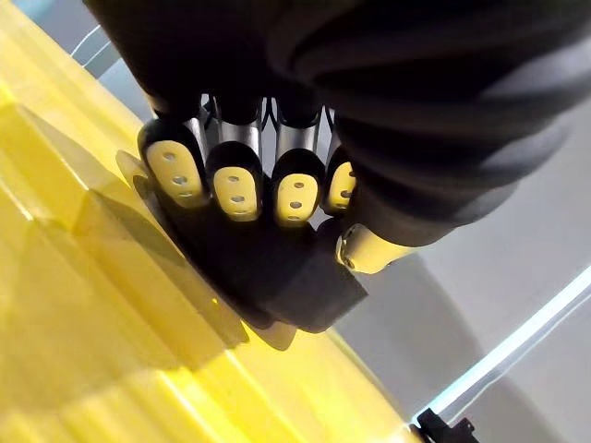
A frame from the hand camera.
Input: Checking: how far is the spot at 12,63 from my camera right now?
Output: 3.1 inches.
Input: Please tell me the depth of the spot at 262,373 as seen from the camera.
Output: 3.2 inches.
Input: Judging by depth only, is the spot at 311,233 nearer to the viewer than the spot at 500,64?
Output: No.
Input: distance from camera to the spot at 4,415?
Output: 1.7 inches.
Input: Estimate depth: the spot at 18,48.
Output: 3.8 inches.
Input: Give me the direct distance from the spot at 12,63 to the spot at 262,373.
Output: 4.6 inches.
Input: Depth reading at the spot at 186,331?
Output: 2.7 inches.
